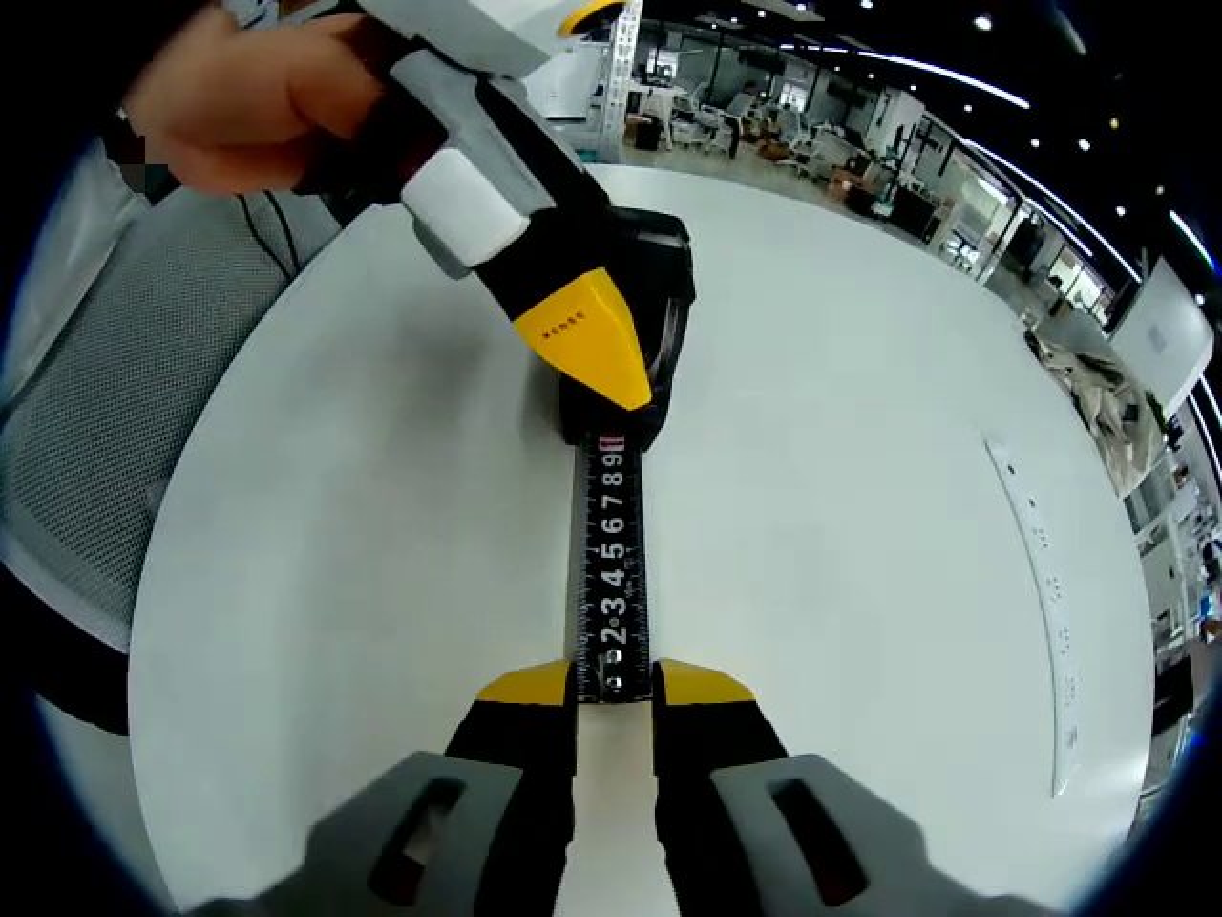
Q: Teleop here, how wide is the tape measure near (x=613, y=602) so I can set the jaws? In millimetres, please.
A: 22 millimetres
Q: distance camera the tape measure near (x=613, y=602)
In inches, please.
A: The depth is 4.9 inches.
